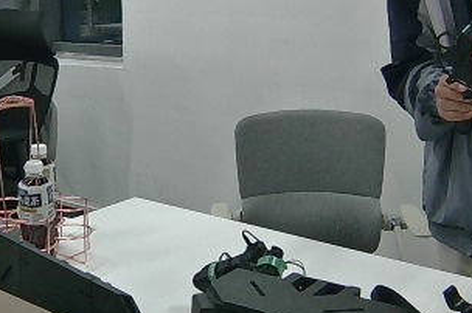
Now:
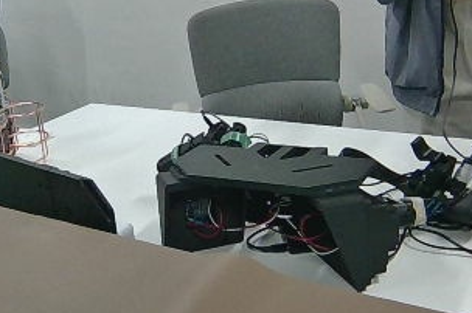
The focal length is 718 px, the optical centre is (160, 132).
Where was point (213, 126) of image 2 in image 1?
[251, 245]
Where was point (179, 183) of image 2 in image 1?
[213, 308]
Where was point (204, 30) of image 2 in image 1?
[251, 134]
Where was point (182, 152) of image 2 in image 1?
[219, 273]
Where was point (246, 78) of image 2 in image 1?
[287, 185]
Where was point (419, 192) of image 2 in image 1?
out of view
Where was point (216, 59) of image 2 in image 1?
[260, 164]
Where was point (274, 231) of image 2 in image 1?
out of view
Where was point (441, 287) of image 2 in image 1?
out of view
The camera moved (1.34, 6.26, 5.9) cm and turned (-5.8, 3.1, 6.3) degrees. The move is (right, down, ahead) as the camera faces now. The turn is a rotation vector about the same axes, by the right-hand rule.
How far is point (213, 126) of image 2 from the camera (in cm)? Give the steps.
Same point in image 1: (251, 245)
Lens distortion: small
Corrected for the turn = (251, 245) rotated by (5.8, -3.1, -6.3) degrees = (219, 163)
Disparity in y = 163 - 126 = 37 px
Pixels from centre = 163 - 132 = 31 px
Depth = (focal length · move down - pixels from centre · move ahead) / disparity = (718 · 6.26 - 31 · 5.9) / 37 = (4494.68 - 182.9) / 37 = 4311.78 / 37 = 116.5 cm
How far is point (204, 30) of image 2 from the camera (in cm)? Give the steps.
Same point in image 1: (251, 134)
Lens distortion: small
Corrected for the turn = (251, 134) rotated by (5.8, -3.1, -6.3) degrees = (208, 54)
Disparity in y = 54 - 30 = 24 px
Pixels from centre = 54 - 132 = -78 px
Depth = (focal length · move down - pixels from centre · move ahead) / disparity = (718 · 6.26 - (-78) · 5.9) / 24 = (4494.68 - (-460.2)) / 24 = 4954.88 / 24 = 206.5 cm
